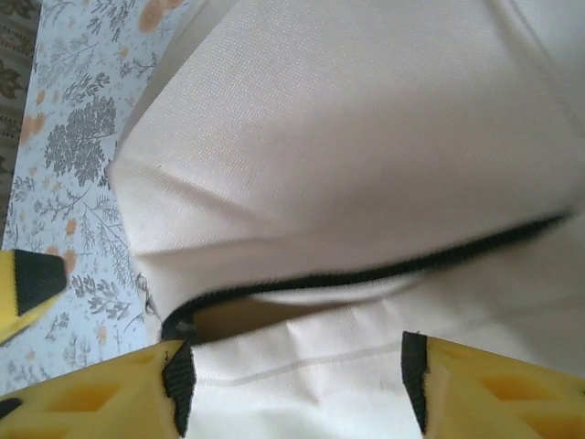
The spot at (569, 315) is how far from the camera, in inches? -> approximately 4.2 inches
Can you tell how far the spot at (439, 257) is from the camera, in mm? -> approximately 133 millimeters
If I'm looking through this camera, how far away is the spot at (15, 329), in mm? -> approximately 154 millimeters
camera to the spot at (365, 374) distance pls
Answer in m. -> approximately 0.145 meters
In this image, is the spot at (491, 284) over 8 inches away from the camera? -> no
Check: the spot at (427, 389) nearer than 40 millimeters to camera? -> no
